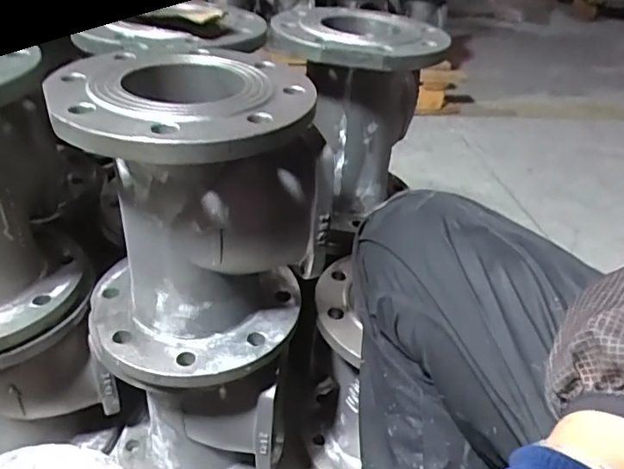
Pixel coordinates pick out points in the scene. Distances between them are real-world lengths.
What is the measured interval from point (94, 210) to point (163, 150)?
49.5 cm

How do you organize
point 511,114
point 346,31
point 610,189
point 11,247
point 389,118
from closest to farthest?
point 11,247 < point 346,31 < point 389,118 < point 610,189 < point 511,114

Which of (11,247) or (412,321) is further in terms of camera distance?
(11,247)

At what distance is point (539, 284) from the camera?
1.270 feet

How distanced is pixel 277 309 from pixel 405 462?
7.71 inches

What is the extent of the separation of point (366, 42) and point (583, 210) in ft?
3.38

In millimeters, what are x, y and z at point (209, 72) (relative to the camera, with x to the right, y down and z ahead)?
(-89, -140, 467)

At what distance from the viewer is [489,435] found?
0.39m

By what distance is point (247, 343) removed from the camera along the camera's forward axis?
0.52 meters

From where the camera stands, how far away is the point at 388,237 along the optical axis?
1.420ft

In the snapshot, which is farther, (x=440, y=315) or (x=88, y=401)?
(x=88, y=401)

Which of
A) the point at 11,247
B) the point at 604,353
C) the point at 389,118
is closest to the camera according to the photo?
the point at 604,353

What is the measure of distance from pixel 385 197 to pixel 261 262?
31.7 cm

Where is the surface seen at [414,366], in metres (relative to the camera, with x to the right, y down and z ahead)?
(0.083, 0.107, 0.434)

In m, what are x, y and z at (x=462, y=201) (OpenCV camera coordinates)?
(0.125, -0.028, 0.449)

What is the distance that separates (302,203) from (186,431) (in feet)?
1.04

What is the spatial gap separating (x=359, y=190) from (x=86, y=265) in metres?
0.35

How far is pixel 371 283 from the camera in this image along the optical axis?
0.44 m

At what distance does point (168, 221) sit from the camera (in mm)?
437

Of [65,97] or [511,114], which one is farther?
[511,114]

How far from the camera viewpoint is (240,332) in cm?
52.8

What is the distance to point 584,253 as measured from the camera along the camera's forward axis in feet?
4.14

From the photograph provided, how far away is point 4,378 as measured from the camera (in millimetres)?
574
